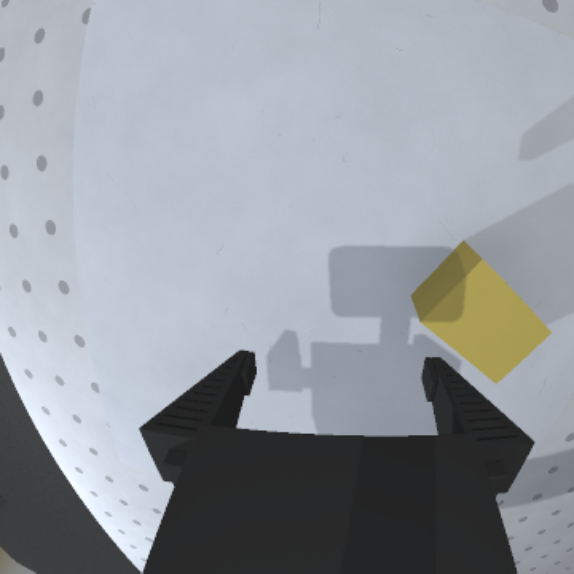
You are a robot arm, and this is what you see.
Q: Within 4.4cm, is the end effector aimed at the block at <479, 313>?
A) No
B) Yes
A: A
Q: From the jaws, how far left or right is the surface at <66, 48>?
A) 15.6cm to the right
B) 15.6cm to the left
A: B
Q: What is the current distance between the fingertips and the surface at <487, 241>?
A) 6.3cm
B) 10.3cm
C) 17.0cm
D) 3.8cm
A: B
Q: I'm teleoperating. How do I nudge the gripper in its own frame to get to the surface at <303, 289>?
A: 2.0cm to the left, 0.0cm up, 6.4cm forward
Q: In the approach direction, what's the distance between the fingertips and the block at <479, 313>?
A) 3.5cm
B) 5.1cm
A: A
Q: Along the hand's up/down axis, how far is the surface at <66, 48> from the gripper's pointing line?
A) 14.7cm up
B) 14.7cm down
A: A
